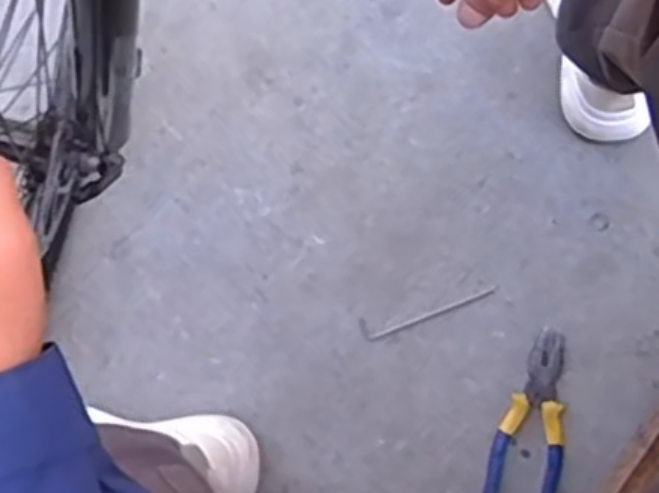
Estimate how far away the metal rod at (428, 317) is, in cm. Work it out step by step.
Endpoints: (358, 326), (495, 291)
True size ≈ 14.6 cm
Apparent size = √((495 - 358)² + (326 - 291)²) = 141 px
Focal length ≈ 930 px
Depth = focal length · true size / apparent size = 930 · 14.6 / 141 = 96.3 cm
